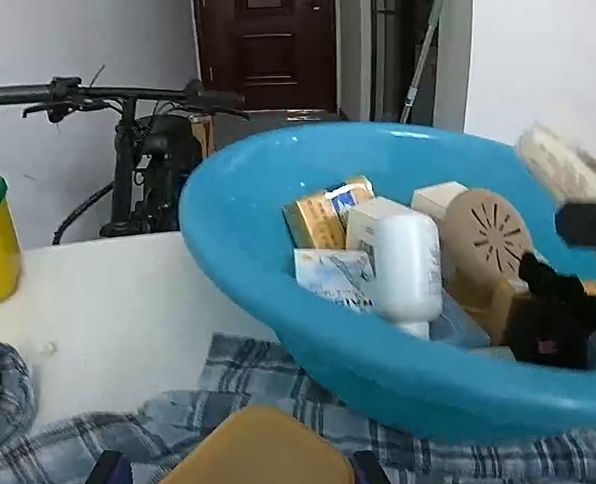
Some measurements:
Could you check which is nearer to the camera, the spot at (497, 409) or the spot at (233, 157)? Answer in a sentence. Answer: I'd say the spot at (497, 409).
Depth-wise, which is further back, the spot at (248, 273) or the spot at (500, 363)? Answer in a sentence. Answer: The spot at (248, 273) is farther.
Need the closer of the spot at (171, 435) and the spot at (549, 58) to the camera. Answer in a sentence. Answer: The spot at (171, 435) is in front.
